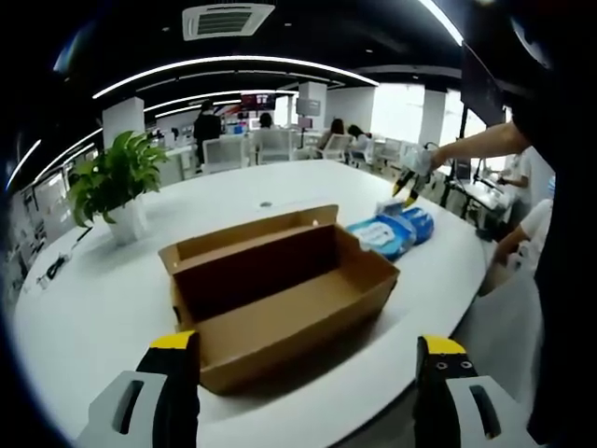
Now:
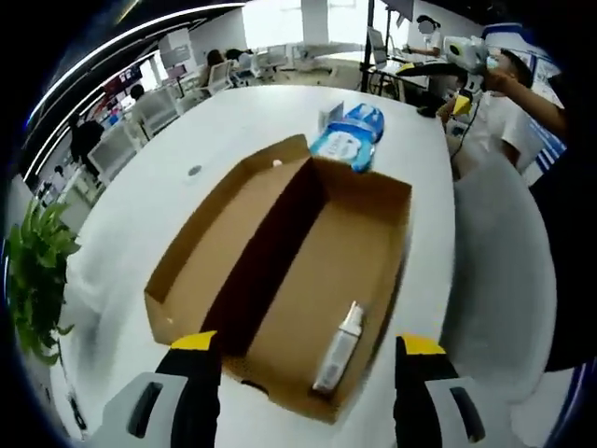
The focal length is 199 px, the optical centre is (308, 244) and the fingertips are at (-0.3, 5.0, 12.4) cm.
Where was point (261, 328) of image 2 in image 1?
[224, 314]
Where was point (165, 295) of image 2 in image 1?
[186, 258]
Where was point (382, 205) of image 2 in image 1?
[366, 278]
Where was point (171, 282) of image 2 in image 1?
[195, 254]
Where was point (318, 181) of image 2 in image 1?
[334, 247]
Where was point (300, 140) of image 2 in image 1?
[334, 210]
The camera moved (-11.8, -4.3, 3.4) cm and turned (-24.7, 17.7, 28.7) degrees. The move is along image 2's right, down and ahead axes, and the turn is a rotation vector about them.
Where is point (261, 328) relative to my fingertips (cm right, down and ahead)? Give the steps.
Same point in image 1: (224, 314)
Lens distortion: significant, but it mostly cancels in the depth
With the camera's turn undone = (224, 314) rotated by (24.7, -17.7, -28.7) degrees = (183, 281)
Shift in x = 183 − 261 = -78 px
Pixels from centre = 183 − 308 = -125 px
Depth = (focal length × move right − pixels from centre × move ahead) / shift = (199 × (-11.8) − (-125) × 3.4) / (-78) = (-2348.2 − (-425)) / (-78) = -1923.2 / (-78) = 24.7 cm
Right of the camera ≈ -6.3 cm
Down from the camera ≈ 11.2 cm
Offset = (right, down, depth) − fingertips = (-6.3, 11.2, 24.7) − (-0.3, 5.0, 12.4) = (-6.0, 6.2, 12.3) cm
Between the fingers? no
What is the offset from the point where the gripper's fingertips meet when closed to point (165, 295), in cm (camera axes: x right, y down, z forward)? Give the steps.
Same point in image 1: (186, 258)
Lens distortion: too large to triangulate
Depth ≈ 25.1 cm
Right of the camera ≈ -23.0 cm
Down from the camera ≈ 8.1 cm
Offset = (right, down, depth) − fingertips = (-23.0, 8.1, 25.1) − (-0.3, 5.0, 12.4) = (-22.7, 3.1, 12.7) cm
Between the fingers? no
